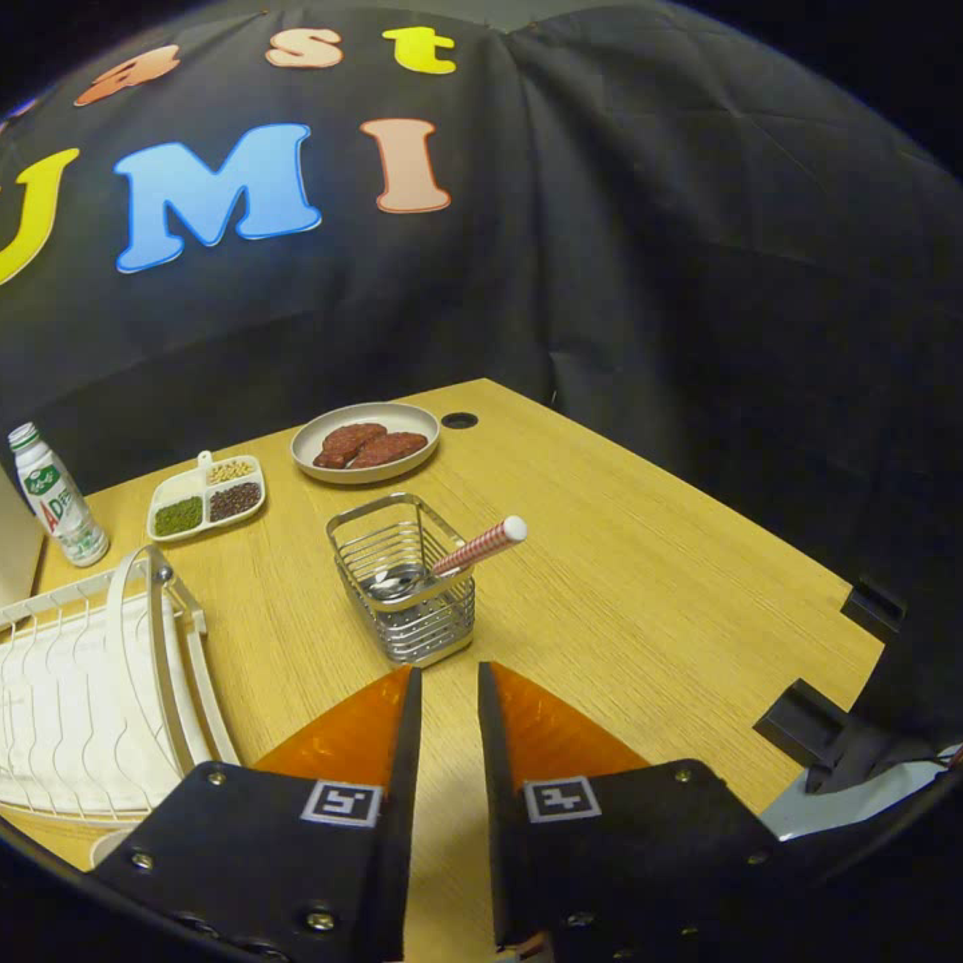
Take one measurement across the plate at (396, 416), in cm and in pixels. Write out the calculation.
Actual size ≈ 20.2 cm
Edge pixels: (290, 452), (439, 435)
Apparent size = √((439 - 290)² + (452 - 435)²) = 150 px
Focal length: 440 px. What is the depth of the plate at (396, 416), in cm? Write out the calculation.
Distance = focal length · actual size / apparent size = 440 · 20.2 / 150 = 59.3 cm
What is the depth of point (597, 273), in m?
0.80
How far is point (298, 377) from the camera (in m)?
0.75
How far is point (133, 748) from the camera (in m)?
0.20
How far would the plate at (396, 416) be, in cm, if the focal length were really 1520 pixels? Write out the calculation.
Distance = focal length · actual size / apparent size = 1520 · 20.2 / 150 = 204.7 cm
